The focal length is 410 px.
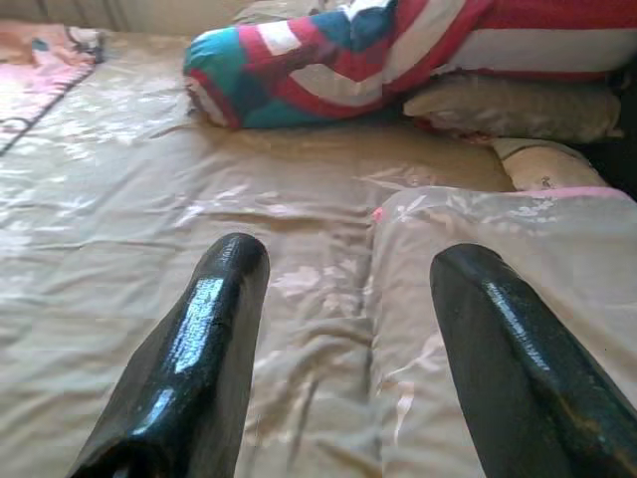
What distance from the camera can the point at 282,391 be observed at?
0.448 m

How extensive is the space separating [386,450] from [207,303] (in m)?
0.355

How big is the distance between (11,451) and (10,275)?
26.1 cm

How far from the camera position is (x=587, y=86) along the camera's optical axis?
0.796 metres

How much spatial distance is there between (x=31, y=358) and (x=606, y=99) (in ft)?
3.494

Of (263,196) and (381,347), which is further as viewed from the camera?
(263,196)

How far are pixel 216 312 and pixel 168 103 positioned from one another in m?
1.011

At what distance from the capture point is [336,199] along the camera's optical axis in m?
0.720

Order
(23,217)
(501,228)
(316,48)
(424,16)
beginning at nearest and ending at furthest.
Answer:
1. (501,228)
2. (23,217)
3. (424,16)
4. (316,48)

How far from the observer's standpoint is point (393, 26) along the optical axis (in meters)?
0.735

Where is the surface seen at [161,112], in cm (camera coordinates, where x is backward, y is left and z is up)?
(-91.8, 37.3, 29.6)

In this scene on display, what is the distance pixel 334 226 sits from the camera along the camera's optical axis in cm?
66.6

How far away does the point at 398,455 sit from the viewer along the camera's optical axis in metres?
0.340

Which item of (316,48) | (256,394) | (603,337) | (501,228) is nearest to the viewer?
(603,337)

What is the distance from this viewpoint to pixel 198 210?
2.229ft

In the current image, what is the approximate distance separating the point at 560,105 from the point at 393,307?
62.5 cm

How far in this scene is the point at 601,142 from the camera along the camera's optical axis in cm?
83.6

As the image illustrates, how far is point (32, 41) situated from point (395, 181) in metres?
1.061

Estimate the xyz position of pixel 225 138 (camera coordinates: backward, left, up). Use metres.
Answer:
(-0.849, 0.208, 0.215)

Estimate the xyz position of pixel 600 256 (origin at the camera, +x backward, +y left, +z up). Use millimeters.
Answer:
(-465, -326, -19)

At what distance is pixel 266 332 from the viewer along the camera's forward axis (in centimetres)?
51.4

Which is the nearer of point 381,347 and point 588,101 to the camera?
point 381,347
